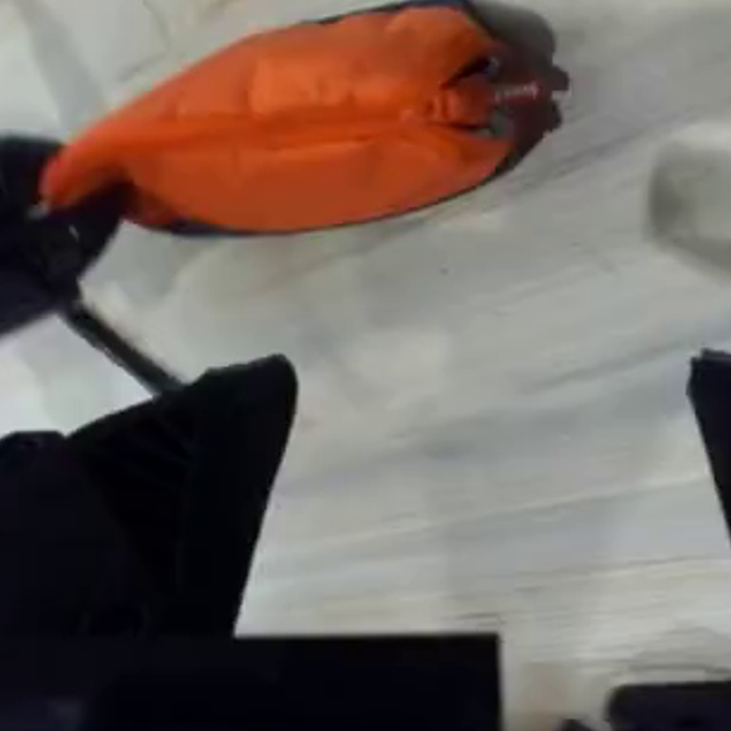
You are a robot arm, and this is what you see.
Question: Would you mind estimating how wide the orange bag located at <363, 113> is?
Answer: I'd say 0.086 m.

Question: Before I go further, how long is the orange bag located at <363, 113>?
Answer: Roughly 0.234 m.

